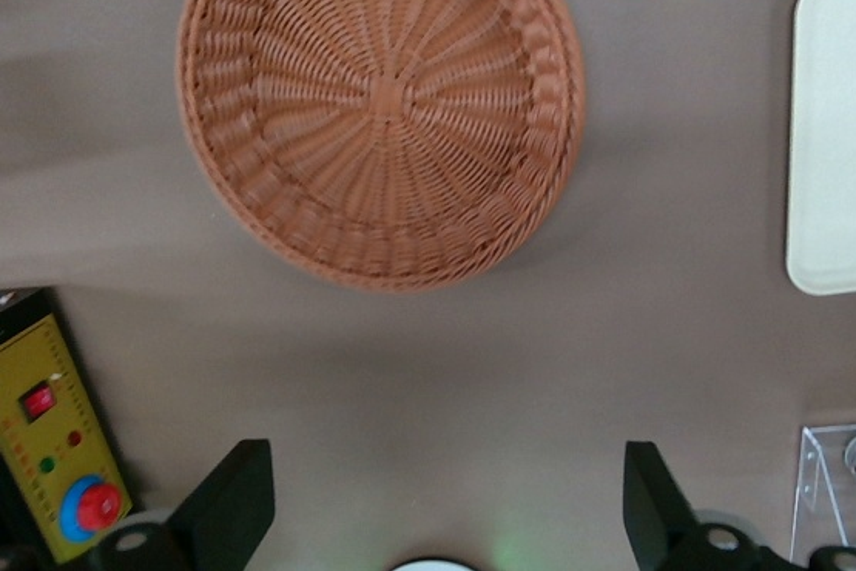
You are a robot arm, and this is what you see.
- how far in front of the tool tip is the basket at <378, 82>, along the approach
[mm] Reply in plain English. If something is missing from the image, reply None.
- It's 327 millimeters.
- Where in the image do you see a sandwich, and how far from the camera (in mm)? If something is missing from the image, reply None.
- None
